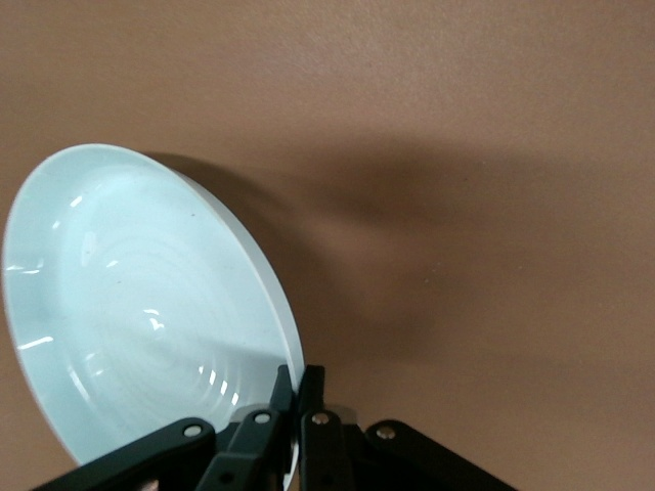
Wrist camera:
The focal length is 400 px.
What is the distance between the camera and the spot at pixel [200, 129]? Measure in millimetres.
183 millimetres
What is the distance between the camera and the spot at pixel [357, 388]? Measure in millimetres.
217 millimetres
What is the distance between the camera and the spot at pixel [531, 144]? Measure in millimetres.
165 millimetres
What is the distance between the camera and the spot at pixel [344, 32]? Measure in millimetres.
161 millimetres
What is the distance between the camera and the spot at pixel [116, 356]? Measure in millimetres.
205 millimetres
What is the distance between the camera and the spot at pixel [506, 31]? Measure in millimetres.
153 millimetres
